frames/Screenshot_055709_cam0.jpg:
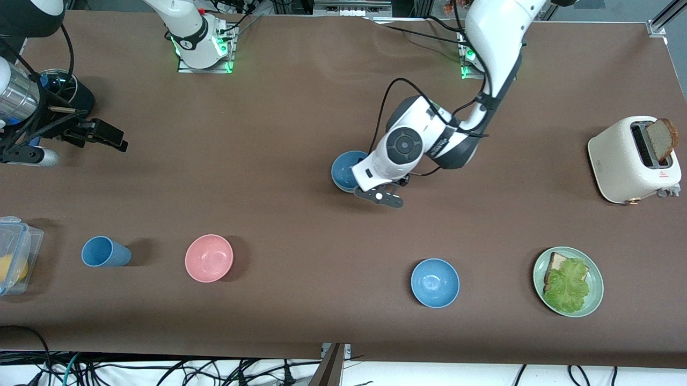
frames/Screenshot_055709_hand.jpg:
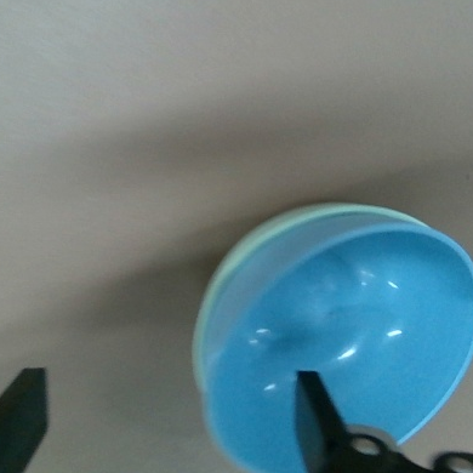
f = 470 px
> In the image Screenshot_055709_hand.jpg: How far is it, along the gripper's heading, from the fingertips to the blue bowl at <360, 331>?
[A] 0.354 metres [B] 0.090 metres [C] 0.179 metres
[B]
